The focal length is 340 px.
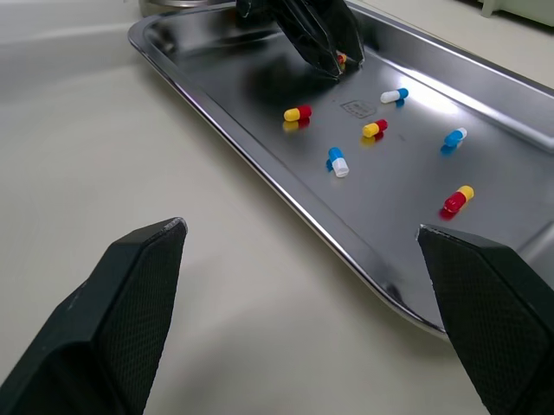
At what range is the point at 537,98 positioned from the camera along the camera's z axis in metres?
0.224

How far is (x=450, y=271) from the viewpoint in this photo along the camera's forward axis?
8.4 centimetres

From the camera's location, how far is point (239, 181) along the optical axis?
18.7 centimetres

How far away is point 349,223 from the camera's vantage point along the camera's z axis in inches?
6.30

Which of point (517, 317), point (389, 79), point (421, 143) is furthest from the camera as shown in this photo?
point (389, 79)

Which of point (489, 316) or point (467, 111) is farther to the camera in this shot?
point (467, 111)

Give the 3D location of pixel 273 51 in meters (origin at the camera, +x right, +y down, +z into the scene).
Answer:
(-0.003, -0.137, 0.291)

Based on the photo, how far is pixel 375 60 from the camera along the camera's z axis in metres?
0.297

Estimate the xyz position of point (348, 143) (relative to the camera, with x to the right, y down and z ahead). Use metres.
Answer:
(0.044, -0.040, 0.209)

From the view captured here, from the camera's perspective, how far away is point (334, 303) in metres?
0.141

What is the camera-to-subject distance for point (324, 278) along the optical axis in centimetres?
14.8

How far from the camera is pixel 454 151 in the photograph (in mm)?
212

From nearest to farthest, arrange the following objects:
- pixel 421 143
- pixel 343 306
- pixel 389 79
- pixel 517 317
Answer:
pixel 517 317
pixel 343 306
pixel 421 143
pixel 389 79

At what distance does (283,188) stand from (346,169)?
57mm

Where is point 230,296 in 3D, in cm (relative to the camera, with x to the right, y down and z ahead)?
(-1.9, 3.6, 13.8)

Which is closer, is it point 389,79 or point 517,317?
point 517,317

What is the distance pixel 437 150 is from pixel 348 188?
7.7 cm

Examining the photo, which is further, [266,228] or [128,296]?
[266,228]

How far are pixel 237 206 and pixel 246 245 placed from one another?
2.6 centimetres

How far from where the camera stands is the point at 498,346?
66 mm

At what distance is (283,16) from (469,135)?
0.522ft

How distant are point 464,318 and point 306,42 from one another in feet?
0.767

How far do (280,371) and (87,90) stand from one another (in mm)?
234
